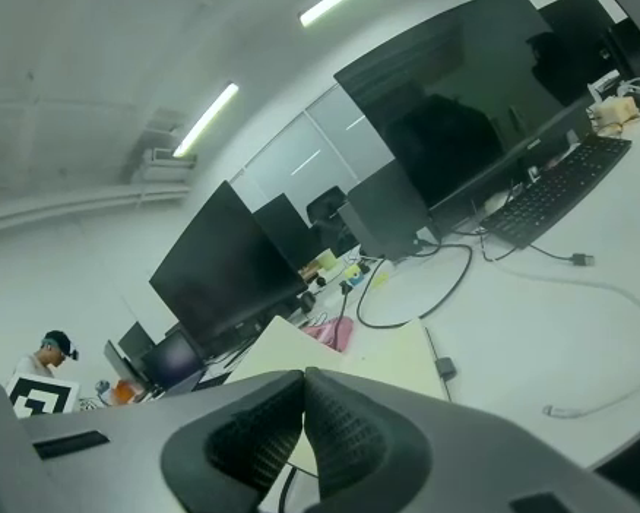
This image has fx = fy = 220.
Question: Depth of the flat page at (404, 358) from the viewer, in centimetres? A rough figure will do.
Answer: Around 28 cm.

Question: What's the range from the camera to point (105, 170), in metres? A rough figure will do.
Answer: Somewhere near 2.42 m.

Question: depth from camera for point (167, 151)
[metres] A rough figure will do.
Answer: Close to 2.89 m.

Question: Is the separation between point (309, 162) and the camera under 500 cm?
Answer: yes

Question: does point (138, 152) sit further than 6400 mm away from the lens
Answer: no

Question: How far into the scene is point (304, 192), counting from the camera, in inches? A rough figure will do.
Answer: Looks like 131 in.

